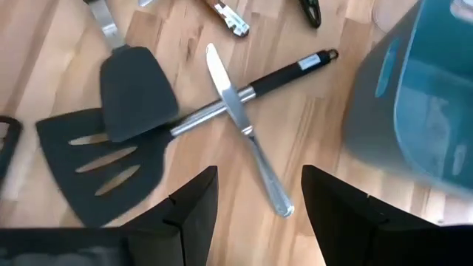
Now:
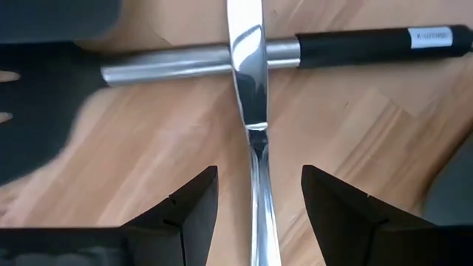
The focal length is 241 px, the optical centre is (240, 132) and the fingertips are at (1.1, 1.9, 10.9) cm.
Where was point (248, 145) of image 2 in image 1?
[247, 139]
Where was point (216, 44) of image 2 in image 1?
[216, 101]
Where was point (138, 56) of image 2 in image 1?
[184, 119]
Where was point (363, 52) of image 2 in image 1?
[281, 80]
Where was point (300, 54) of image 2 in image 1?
[254, 91]
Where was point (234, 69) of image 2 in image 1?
[227, 108]
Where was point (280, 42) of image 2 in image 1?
[243, 90]
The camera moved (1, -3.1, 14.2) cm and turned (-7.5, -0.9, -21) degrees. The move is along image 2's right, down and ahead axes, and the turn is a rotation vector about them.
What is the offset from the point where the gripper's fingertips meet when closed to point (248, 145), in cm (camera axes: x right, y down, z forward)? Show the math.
In image 1: (247, 139)
Lens distortion: small
Corrected for the turn = (247, 139) rotated by (7.5, 0.9, 21) degrees = (254, 111)
Disparity in y = 111 − 145 = -34 px
Pixels from centre = 111 − 132 = -21 px
Depth = (focal length × move down − pixels from centre × move ahead) ÷ disparity = (241 × (-3.1) − (-21) × 14.2) ÷ (-34) = (-747.1 − (-298.2)) ÷ (-34) = -448.9 ÷ (-34) = 13.2 cm
Right of the camera = (x − centre x) × depth ÷ focal length = (248 − 240) × 13.2 ÷ 241 = 0.4 cm
Down from the camera = (y − centre y) × depth ÷ focal length = (145 − 132) × 13.2 ÷ 241 = 0.7 cm
From the fingertips = (right, down, depth) − fingertips = (0.4, 0.7, 13.2) − (1.1, 1.9, 10.9) = (-0.7, -1.2, 2.3) cm
If I closed now, would that point be between the fingertips? no
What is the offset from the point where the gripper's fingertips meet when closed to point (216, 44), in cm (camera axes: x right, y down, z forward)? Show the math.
In image 1: (216, 101)
Lens distortion: small
Corrected for the turn = (216, 101) rotated by (7.5, 0.9, 21) degrees = (238, 63)
Disparity in x = 238 − 216 = 22 px
Pixels from centre = 238 − 240 = -2 px
Depth = (focal length × move right − pixels from centre × move ahead) ÷ disparity = (241 × 1 − (-2) × 14.2) ÷ 22 = (241 − (-28.4)) ÷ 22 = 269.4 ÷ 22 = 12.2 cm
Right of the camera = (x − centre x) × depth ÷ focal length = (216 − 240) × 12.2 ÷ 241 = -1.2 cm
Down from the camera = (y − centre y) × depth ÷ focal length = (44 − 132) × 12.2 ÷ 241 = -4.5 cm
From the fingertips = (right, down, depth) − fingertips = (-1.2, -4.5, 12.2) − (1.1, 1.9, 10.9) = (-2.3, -6.4, 1.3) cm
If I closed now, would that point be between the fingertips? no
